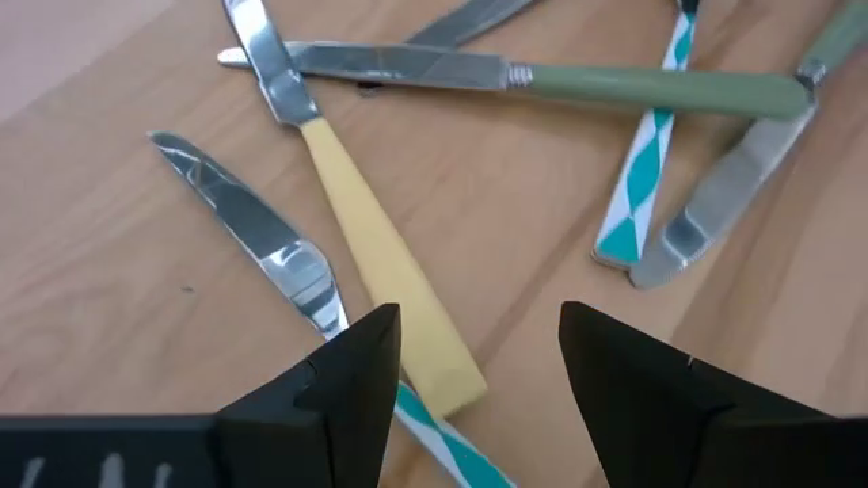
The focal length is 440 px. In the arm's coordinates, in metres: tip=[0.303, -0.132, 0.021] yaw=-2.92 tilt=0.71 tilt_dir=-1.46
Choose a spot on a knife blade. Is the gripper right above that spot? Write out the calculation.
Knife blade: at (288, 256)
Going straight down, the gripper lands at: (464, 339)
Error right in the picture ≈ -0.055 m
Error up in the picture ≈ 0.027 m
Picture right, in the arm's axes = (cos(yaw), sin(yaw)) = (cos(-2.92), sin(-2.92)) = (-0.976, -0.220)
Picture up, in the arm's axes = (-sin(yaw), cos(yaw)) = (0.220, -0.976)
Move = error right × picture right + error up × picture up = -0.055 × (-0.976, -0.220) + 0.027 × (0.220, -0.976) = (0.060, -0.014) m
Goal = tip + move = (0.303, -0.132) + (0.060, -0.014) = (0.363, -0.146) m
Distance to move = √(0.060² + (-0.014)²) = 0.062 m
Lined up (within 0.02 m)? 0.062 ≥ 0.02, so no
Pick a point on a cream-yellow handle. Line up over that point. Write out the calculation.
Cream-yellow handle: at (444, 374)
Going straight down, the gripper lands at: (464, 339)
Error right in the picture ≈ -0.005 m
Error up in the picture ≈ -0.010 m
Picture right, in the arm's axes = (cos(yaw), sin(yaw)) = (cos(-2.92), sin(-2.92)) = (-0.976, -0.220)
Picture up, in the arm's axes = (-sin(yaw), cos(yaw)) = (0.220, -0.976)
Move = error right × picture right + error up × picture up = -0.005 × (-0.976, -0.220) + (-0.010) × (0.220, -0.976) = (0.003, 0.011) m
Goal = tip + move = (0.303, -0.132) + (0.003, 0.011) = (0.306, -0.121) m
Distance to move = √(0.003² + 0.011²) = 0.011 m
Already lined up (within 0.02 m)? 0.011 < 0.02, so yes
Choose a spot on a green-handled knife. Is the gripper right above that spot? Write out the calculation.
Green-handled knife: at (737, 94)
Going straight down, the gripper lands at: (464, 339)
Error right in the picture ≈ 0.098 m
Error up in the picture ≈ 0.086 m
Picture right, in the arm's axes = (cos(yaw), sin(yaw)) = (cos(-2.92), sin(-2.92)) = (-0.976, -0.220)
Picture up, in the arm's axes = (-sin(yaw), cos(yaw)) = (0.220, -0.976)
Move = error right × picture right + error up × picture up = 0.098 × (-0.976, -0.220) + 0.086 × (0.220, -0.976) = (-0.077, -0.105) m
Goal = tip + move = (0.303, -0.132) + (-0.077, -0.105) = (0.226, -0.237) m
Distance to move = √((-0.077)² + (-0.105)²) = 0.130 m
Lined up (within 0.02 m)? 0.130 ≥ 0.02, so no
